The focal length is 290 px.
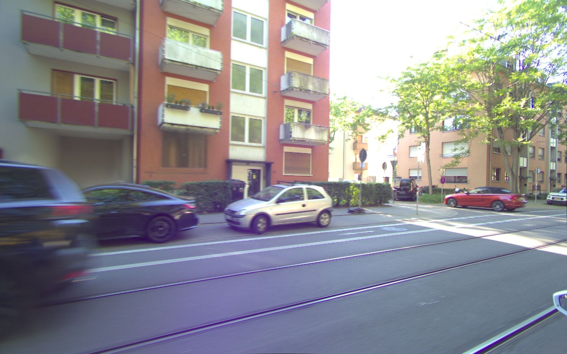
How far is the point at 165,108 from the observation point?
1272 cm

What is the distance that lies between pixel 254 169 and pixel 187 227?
10.0 metres

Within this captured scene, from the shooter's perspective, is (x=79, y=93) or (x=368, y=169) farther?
(x=368, y=169)

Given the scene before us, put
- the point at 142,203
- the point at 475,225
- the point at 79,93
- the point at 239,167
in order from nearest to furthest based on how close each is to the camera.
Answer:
the point at 142,203, the point at 475,225, the point at 79,93, the point at 239,167

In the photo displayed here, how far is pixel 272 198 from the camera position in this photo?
903 centimetres

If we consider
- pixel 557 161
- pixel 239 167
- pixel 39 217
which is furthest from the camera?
pixel 557 161

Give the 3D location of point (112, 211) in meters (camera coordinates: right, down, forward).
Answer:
(-1.86, 0.33, 3.12)

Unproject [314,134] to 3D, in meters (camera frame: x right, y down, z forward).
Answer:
(1.66, -2.48, 16.93)

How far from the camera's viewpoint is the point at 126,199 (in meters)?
3.30

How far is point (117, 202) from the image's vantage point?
10.5ft

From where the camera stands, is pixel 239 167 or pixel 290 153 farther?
pixel 290 153

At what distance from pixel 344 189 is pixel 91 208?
14594mm

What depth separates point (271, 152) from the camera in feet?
55.6

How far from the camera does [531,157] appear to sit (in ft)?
118

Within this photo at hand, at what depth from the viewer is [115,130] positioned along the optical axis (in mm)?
13157

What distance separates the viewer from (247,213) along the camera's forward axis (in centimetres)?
858

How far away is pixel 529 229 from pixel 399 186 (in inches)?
718

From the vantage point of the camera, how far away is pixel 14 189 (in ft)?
9.04

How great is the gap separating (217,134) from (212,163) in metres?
1.47

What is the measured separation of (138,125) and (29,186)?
1145 cm

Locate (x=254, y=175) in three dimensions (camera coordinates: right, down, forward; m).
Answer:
(-1.88, -0.19, 17.62)

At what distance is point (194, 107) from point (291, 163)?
6627mm

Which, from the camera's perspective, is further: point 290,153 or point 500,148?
point 500,148
